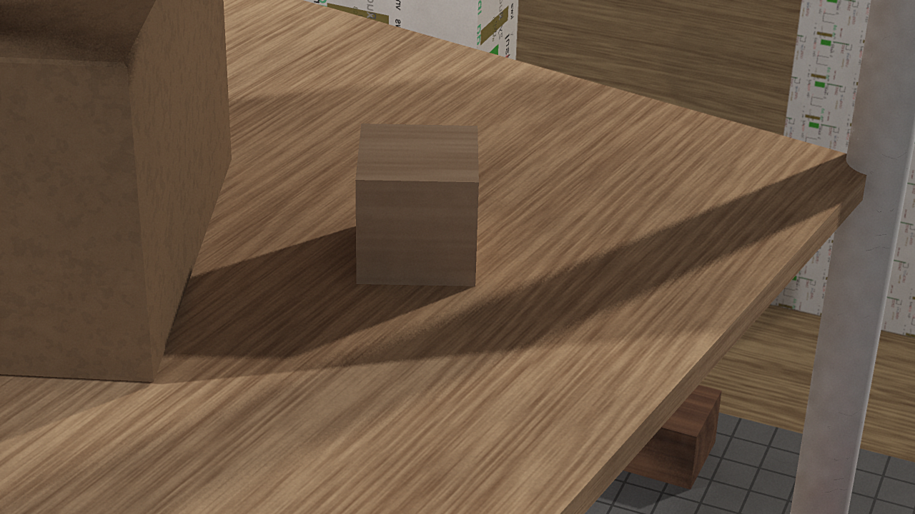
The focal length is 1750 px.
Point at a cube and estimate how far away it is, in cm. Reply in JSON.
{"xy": [417, 205], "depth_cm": 42.3}
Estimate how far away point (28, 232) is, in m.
0.38
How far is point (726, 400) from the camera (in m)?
2.24
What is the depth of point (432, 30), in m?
0.61
